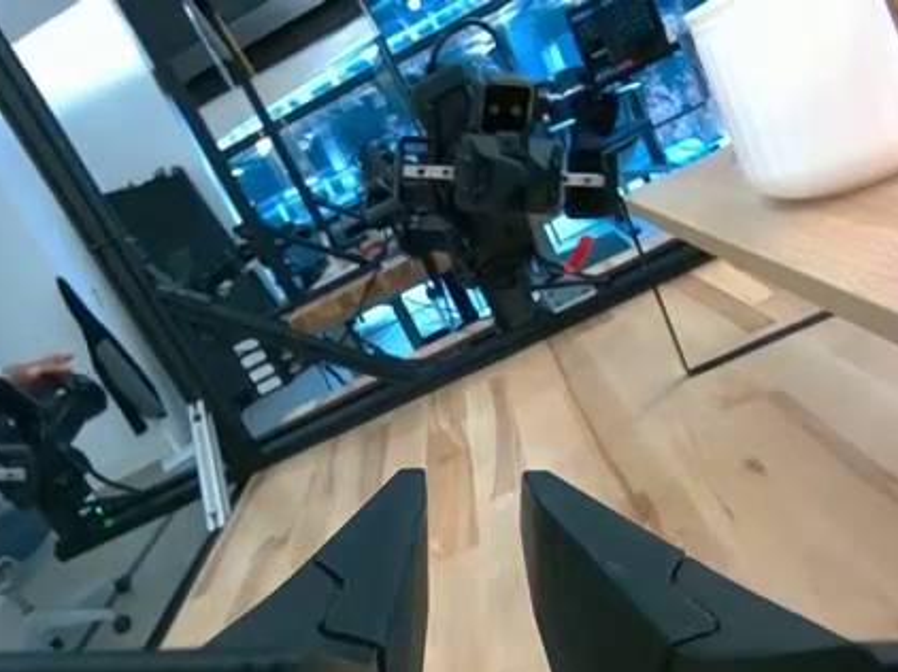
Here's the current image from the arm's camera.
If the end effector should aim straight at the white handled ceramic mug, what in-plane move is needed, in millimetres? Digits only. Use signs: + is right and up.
+143, +55
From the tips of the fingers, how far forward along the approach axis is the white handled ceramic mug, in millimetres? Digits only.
182
